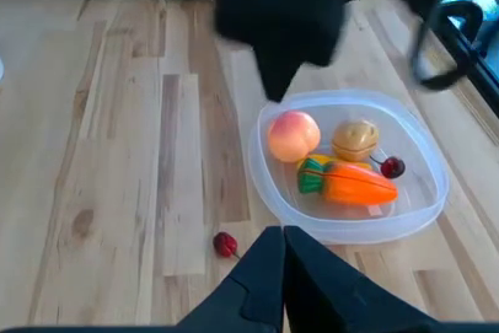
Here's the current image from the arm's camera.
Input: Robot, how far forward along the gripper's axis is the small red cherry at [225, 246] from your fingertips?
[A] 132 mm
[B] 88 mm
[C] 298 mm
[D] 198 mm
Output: [D]
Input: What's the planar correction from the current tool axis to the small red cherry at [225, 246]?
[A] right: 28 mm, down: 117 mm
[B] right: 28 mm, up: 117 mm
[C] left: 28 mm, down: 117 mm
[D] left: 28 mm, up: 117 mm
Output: [C]
